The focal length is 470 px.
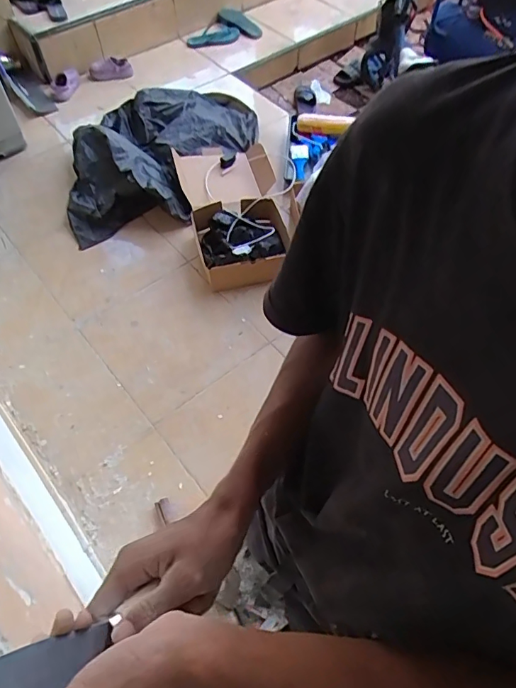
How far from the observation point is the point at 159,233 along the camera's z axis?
5.140 ft

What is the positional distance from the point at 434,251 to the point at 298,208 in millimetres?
1396

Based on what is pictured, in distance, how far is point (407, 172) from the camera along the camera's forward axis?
0.789 feet

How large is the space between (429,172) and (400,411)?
0.129m

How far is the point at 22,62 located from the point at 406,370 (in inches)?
103.84

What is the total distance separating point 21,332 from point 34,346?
2.39 inches

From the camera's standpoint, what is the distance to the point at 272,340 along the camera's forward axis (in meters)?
1.380

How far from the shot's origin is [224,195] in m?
1.653

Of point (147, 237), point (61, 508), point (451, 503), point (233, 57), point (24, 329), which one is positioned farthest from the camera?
point (233, 57)

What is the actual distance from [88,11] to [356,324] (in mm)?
2496

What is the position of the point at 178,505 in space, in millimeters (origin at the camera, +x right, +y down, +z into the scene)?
(-188, 380, 1119)

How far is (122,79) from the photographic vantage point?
215.5 centimetres

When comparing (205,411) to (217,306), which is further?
(217,306)

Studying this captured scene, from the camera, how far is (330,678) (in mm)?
288

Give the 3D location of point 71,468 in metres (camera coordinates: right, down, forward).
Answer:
(-0.457, 0.305, 1.165)

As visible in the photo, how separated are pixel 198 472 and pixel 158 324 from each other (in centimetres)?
46.5

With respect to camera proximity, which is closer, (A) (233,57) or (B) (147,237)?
(B) (147,237)

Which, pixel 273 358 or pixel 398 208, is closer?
pixel 398 208

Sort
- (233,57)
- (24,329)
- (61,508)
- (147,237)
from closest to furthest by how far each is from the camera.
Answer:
(61,508)
(24,329)
(147,237)
(233,57)

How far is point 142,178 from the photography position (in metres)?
1.525

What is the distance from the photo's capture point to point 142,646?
0.882 feet

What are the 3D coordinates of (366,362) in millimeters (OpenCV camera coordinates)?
(70, 12, 305)

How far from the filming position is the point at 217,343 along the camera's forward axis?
1380mm
